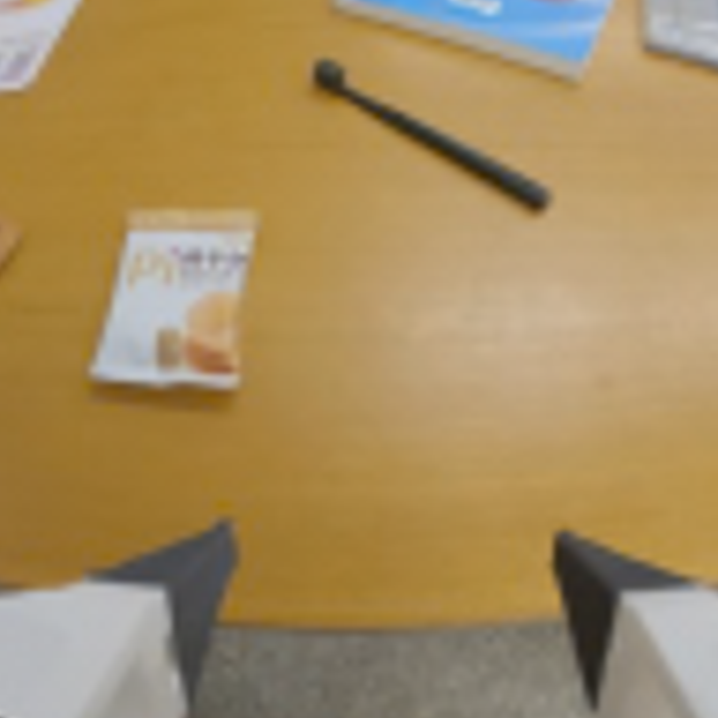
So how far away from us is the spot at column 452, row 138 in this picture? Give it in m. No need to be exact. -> 0.36 meters
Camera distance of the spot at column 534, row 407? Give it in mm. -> 291 millimeters
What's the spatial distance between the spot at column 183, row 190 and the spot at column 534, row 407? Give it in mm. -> 226 millimeters
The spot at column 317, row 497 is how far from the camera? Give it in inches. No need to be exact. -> 11 inches
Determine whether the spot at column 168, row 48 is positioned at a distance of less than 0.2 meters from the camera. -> No
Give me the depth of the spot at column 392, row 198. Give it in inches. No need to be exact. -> 14 inches
